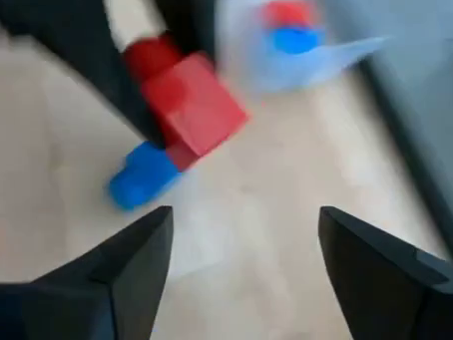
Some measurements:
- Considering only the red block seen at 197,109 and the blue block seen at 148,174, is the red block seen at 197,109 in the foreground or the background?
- The foreground
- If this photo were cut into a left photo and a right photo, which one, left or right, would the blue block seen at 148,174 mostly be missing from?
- Right
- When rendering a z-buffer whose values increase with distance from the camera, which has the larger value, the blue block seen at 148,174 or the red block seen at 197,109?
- The blue block
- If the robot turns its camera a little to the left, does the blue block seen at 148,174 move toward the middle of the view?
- Yes
